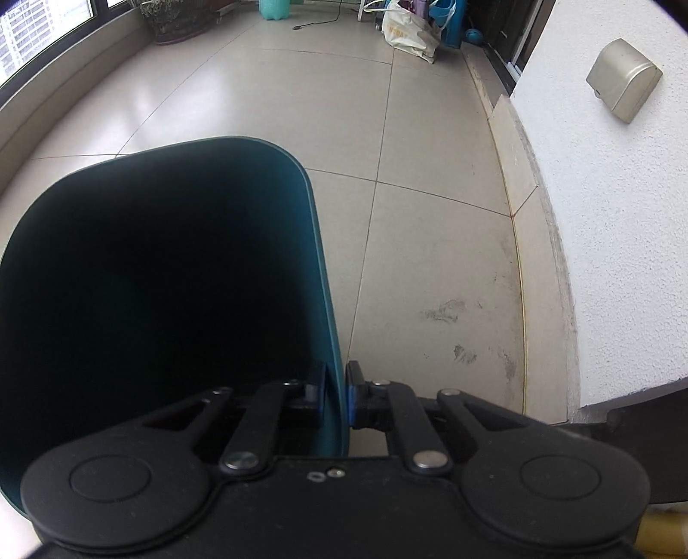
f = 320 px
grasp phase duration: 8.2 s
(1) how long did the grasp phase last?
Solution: 8.2 s
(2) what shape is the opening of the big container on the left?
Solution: It's roughly square with rounded corners.
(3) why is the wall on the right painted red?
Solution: It isn't red, the wall on the right is white.
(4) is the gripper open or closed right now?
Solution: Nearly closed, on the bin's rim
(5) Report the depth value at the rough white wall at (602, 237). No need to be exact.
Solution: In this image, the depth of the rough white wall at (602, 237) is roughly 308mm.
